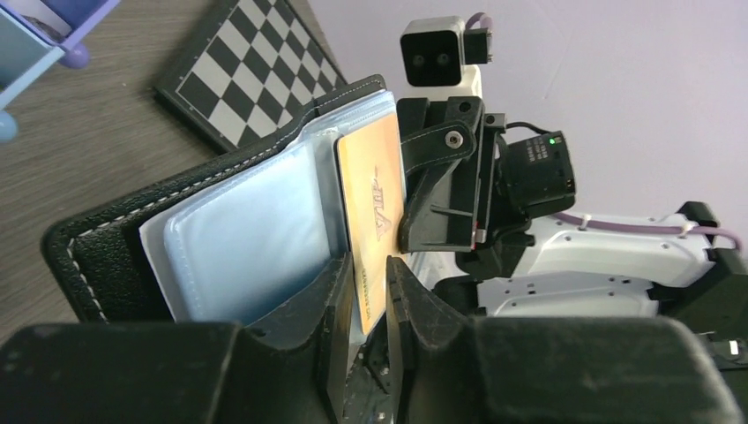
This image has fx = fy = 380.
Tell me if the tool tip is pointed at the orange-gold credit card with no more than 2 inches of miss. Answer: yes
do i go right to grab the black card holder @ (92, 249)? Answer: no
